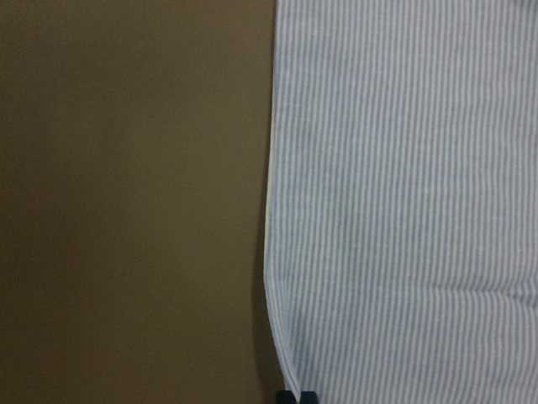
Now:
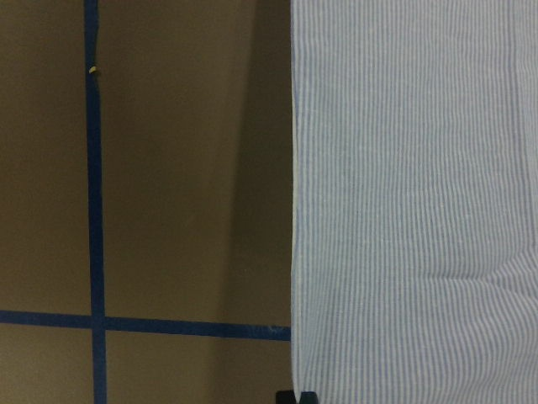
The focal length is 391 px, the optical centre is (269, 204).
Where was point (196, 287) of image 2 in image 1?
out of view
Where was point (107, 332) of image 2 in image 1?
out of view
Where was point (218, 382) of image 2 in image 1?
out of view
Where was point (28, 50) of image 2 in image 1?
out of view
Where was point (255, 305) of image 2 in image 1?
out of view
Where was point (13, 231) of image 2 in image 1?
out of view
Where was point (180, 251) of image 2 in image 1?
out of view
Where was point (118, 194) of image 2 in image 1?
out of view
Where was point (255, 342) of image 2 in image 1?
out of view
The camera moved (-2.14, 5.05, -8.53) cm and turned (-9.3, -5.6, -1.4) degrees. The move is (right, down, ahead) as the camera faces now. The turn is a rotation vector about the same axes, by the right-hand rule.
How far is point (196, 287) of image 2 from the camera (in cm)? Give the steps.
In image 1: out of view, so can't triangulate
Depth by eye ≈ 26.6 cm
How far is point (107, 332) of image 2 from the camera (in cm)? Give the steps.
In image 1: out of view, so can't triangulate
Depth by eye ≈ 27.5 cm
